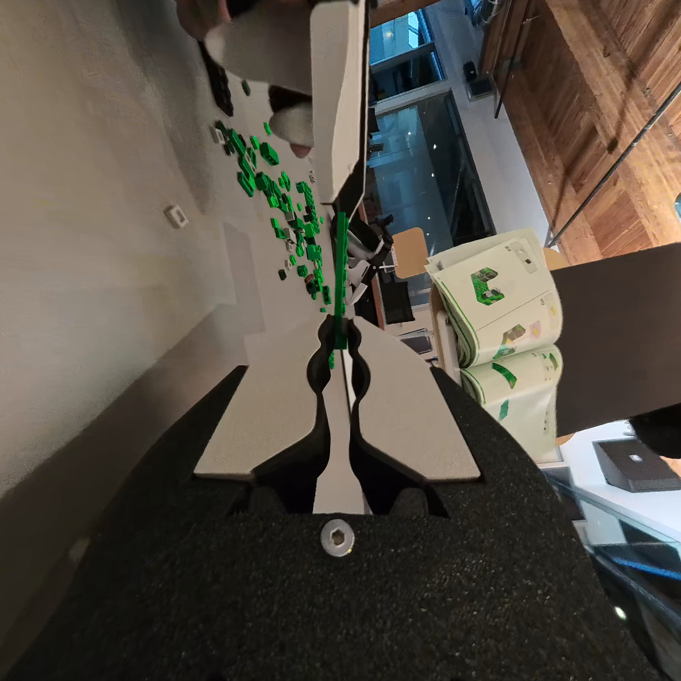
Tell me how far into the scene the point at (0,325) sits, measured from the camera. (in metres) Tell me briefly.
Roughly 0.066 m from the viewpoint.
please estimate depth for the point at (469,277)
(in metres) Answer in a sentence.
It's 0.405 m away.
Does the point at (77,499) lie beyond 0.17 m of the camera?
nope
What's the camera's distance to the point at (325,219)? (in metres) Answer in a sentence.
The camera is 0.511 m from the point at (325,219).
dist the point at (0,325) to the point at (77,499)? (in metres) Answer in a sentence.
They're about 0.047 m apart.
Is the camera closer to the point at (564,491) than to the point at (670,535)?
nope
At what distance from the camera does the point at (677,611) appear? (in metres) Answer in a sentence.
The point at (677,611) sits about 2.605 m away.
